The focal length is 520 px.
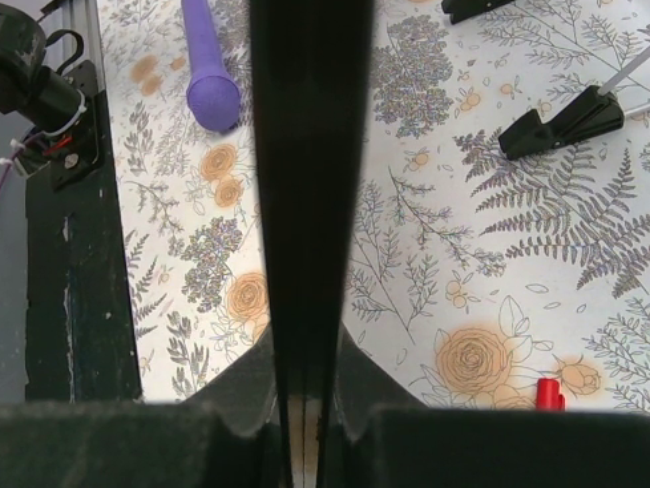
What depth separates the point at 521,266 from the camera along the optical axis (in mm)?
320

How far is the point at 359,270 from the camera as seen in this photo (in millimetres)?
366

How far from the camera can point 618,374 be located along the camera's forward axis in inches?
10.76

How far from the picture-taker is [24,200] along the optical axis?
591 mm

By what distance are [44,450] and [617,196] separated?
34.5cm

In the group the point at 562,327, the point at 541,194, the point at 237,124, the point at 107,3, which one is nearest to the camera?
the point at 562,327

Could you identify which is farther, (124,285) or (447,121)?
(124,285)

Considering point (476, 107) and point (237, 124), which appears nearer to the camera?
point (476, 107)

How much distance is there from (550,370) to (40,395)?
0.406 m

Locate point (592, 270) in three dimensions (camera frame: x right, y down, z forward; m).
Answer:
(0.154, 0.015, 0.302)

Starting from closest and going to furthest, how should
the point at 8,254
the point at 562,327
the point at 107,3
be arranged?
the point at 562,327 → the point at 8,254 → the point at 107,3

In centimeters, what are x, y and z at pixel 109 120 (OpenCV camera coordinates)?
(-24.5, -14.1, 58.7)

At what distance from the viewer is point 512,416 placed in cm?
3.4

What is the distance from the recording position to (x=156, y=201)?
489mm

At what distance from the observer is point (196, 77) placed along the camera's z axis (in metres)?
0.467

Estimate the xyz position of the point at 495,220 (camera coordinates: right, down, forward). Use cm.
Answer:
(11.0, -1.5, 34.1)

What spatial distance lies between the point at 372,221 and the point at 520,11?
205 mm

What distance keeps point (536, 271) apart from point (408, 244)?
3.30 inches

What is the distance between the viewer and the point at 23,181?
61.1 cm

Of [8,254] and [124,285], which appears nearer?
[124,285]

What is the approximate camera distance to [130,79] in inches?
23.87

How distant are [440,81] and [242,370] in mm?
365

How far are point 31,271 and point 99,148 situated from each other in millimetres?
149
